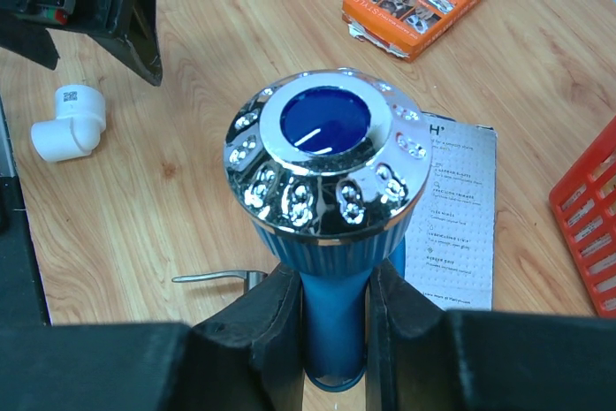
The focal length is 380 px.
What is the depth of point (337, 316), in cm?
10.1
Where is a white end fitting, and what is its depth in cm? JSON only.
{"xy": [64, 136], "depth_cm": 30.8}
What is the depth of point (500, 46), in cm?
43.9
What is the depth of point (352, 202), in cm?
6.8
